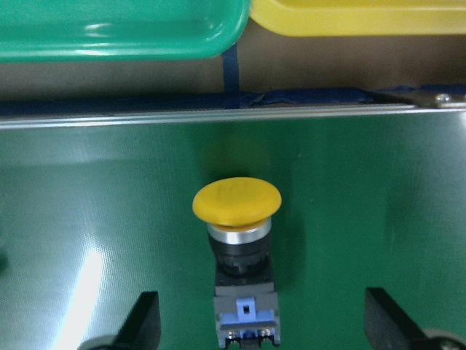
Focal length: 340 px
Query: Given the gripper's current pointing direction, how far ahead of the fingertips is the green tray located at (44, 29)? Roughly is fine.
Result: I'd say 5 cm.
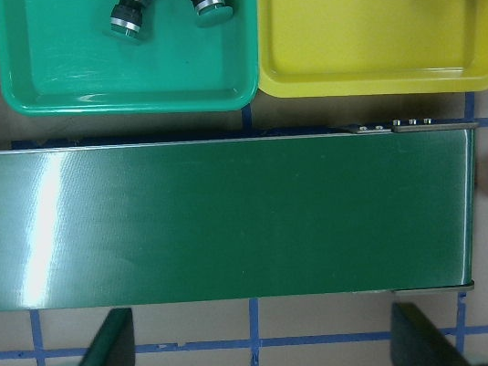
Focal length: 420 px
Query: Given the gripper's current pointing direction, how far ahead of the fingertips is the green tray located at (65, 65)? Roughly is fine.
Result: I'd say 29 cm.
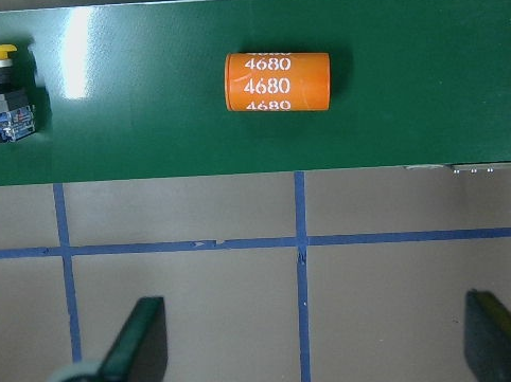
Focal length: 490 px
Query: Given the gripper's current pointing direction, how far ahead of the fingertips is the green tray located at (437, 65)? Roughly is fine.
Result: I'd say 26 cm.
